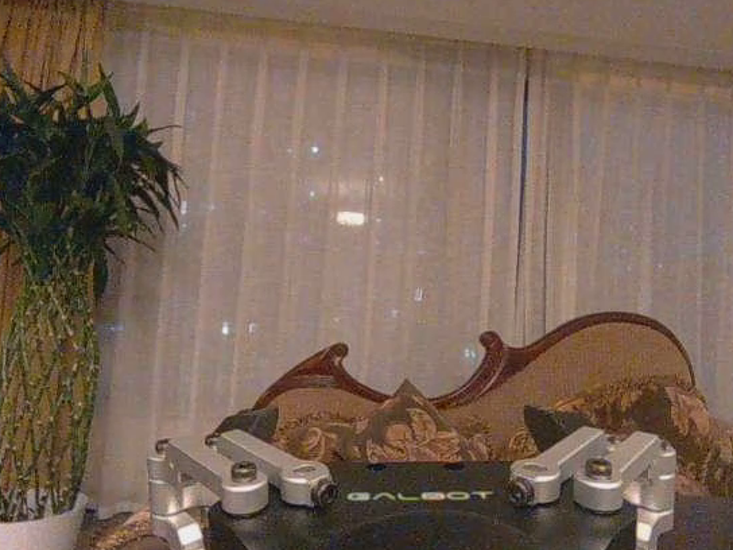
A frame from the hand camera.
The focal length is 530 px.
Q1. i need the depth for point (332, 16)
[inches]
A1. 96 inches

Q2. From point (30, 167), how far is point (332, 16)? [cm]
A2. 145 centimeters

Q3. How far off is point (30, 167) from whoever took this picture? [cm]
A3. 164 centimeters

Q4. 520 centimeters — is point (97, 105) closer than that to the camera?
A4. Yes

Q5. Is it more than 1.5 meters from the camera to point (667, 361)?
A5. Yes

